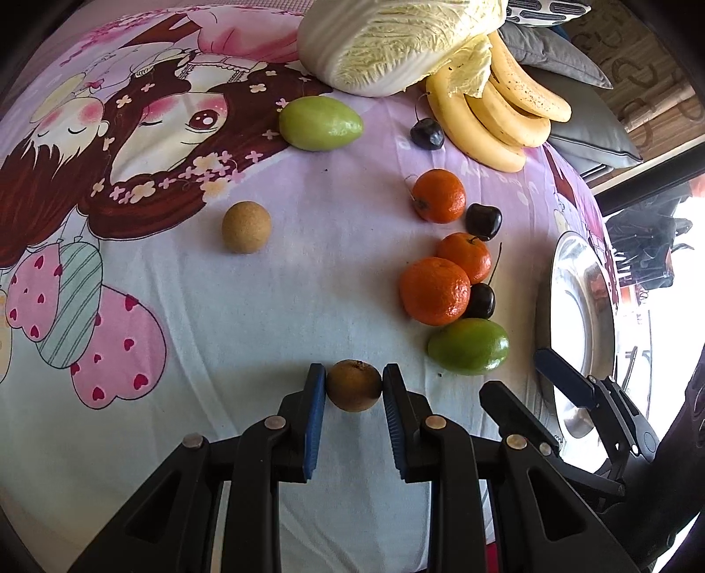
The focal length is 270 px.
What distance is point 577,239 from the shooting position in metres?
0.168

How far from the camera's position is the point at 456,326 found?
11.6 centimetres

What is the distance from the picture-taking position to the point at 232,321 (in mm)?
92

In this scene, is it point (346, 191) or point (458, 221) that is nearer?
point (346, 191)

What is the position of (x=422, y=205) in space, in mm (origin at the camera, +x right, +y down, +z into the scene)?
(35, -48, 124)

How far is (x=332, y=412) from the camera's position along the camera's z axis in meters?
0.099

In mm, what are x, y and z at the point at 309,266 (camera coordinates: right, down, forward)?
(-17, -14, 107)

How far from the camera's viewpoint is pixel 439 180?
0.383 ft

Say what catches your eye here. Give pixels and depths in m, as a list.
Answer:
- printed cloth [153,308]: 0.082 m
- tan round fruit [245,227]: 0.086 m
- small brown round fruit [354,385]: 0.095 m

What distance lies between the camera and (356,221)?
0.118 metres

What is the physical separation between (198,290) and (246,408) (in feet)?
0.154

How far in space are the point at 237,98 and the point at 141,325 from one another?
122mm

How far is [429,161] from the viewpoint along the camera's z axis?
5.66 inches

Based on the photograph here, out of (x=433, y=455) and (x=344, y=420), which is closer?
(x=433, y=455)

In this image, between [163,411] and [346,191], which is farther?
[346,191]

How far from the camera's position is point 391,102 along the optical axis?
0.472 feet

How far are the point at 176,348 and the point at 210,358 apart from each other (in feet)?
0.045

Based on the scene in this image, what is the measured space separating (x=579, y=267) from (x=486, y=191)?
0.420 feet
